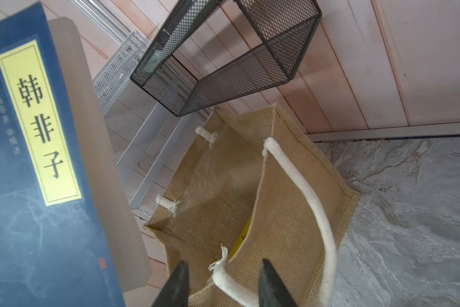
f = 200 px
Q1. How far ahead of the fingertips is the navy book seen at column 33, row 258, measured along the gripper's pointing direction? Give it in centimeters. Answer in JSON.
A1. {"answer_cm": 3.0}

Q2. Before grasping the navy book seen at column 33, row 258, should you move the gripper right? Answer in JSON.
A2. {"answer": false}

